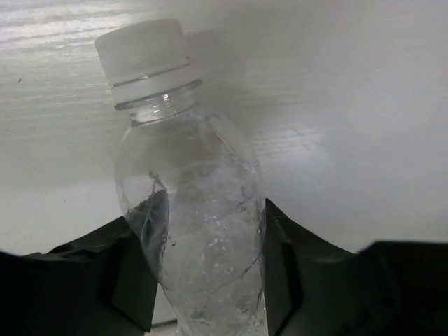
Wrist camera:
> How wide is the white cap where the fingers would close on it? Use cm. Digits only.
4.5
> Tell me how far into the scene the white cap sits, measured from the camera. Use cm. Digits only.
13.5
